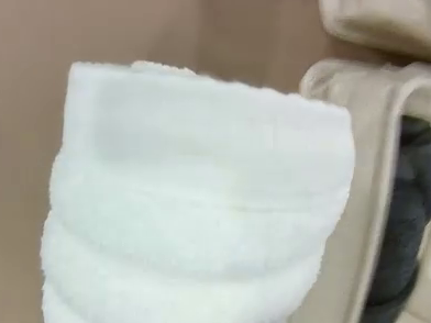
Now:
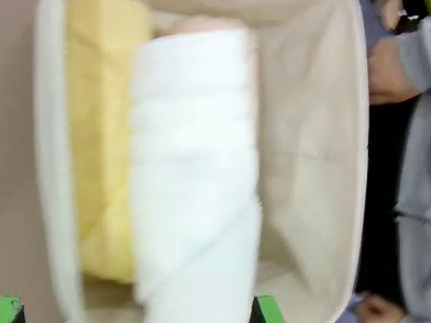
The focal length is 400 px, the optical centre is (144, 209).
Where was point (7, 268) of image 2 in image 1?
out of view
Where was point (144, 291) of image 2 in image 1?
out of view
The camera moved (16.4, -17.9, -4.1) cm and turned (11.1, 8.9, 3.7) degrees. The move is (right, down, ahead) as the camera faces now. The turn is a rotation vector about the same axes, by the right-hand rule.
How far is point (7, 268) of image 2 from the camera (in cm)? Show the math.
Same point in image 1: out of view, so can't triangulate
Depth ≈ 34.6 cm
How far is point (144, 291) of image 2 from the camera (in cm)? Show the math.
Same point in image 1: out of view, so can't triangulate
Depth ≈ 27.2 cm
